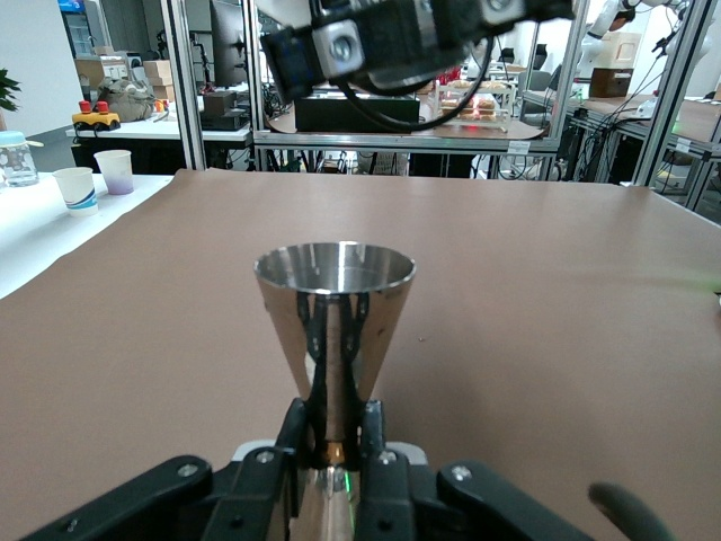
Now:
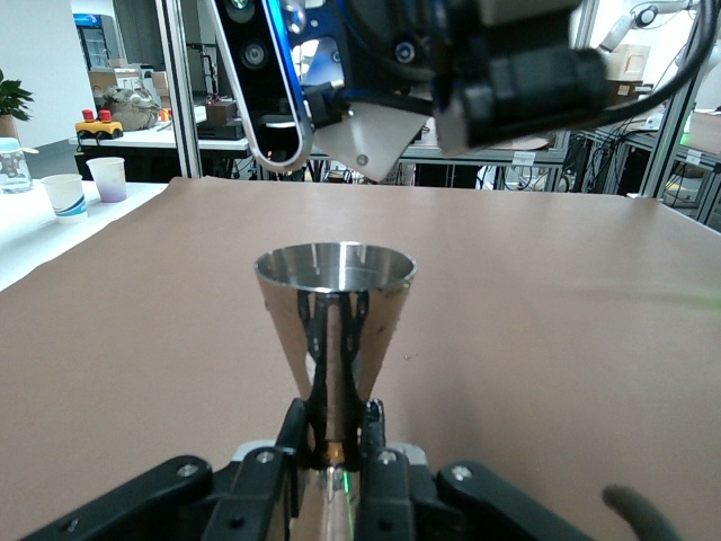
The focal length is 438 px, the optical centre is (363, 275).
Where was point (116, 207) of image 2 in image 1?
[125, 200]
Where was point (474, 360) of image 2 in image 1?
[483, 341]
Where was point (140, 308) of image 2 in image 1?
[163, 297]
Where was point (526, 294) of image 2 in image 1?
[528, 280]
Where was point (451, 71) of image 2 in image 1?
moved
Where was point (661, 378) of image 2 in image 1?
[655, 355]
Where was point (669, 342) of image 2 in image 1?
[661, 322]
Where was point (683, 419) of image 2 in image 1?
[674, 391]
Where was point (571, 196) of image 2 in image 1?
[566, 185]
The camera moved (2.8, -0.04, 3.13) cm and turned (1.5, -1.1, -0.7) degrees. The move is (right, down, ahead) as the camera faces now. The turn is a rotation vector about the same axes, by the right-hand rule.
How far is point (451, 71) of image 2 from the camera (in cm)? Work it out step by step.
Match in image 1: it moved, so can't triangulate
Depth by eye ≈ 16.2 cm
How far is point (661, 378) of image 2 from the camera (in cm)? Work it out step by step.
Match in image 1: (655, 355)
Lens distortion: small
With the camera's turn undone = (655, 355) rotated by (-1.5, 1.1, 0.7) degrees = (668, 372)
Shift in x = 668 − 661 = 7 px, too small to triangulate
Depth by eye ≈ 45.5 cm
